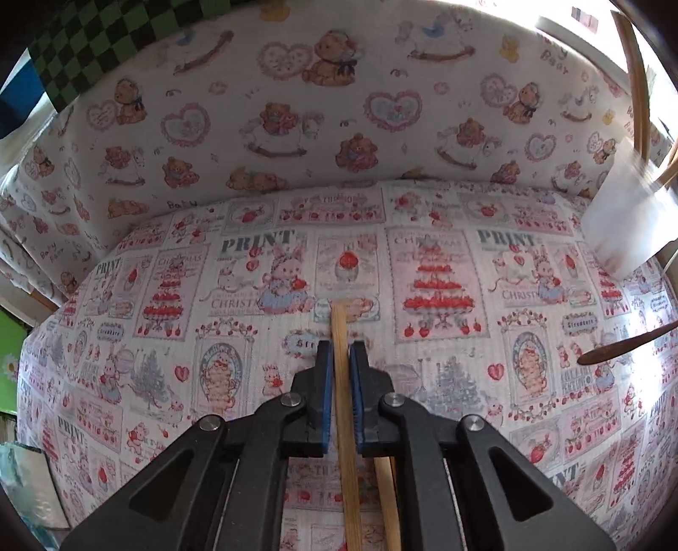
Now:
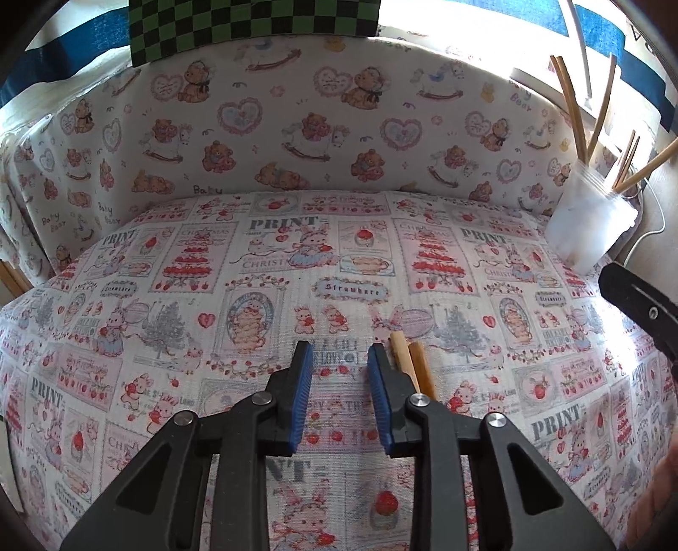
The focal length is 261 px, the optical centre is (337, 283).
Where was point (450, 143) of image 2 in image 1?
[462, 117]
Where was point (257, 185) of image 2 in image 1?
[231, 192]
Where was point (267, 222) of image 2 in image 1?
[239, 241]
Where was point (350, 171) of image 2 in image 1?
[335, 162]
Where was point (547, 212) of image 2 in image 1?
[585, 193]
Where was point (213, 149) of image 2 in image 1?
[171, 166]
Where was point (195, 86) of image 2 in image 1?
[130, 105]
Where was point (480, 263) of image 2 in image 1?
[498, 284]
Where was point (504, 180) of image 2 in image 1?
[534, 158]
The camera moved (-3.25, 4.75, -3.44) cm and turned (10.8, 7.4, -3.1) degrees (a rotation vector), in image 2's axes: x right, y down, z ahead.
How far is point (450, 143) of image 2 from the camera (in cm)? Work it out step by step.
Same point in image 1: (462, 117)
Lens distortion: too large to triangulate
Depth by eye ≈ 19.5 cm
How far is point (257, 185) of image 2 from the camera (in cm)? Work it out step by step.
Same point in image 1: (231, 192)
Lens distortion: too large to triangulate
Depth by eye ≈ 21.7 cm
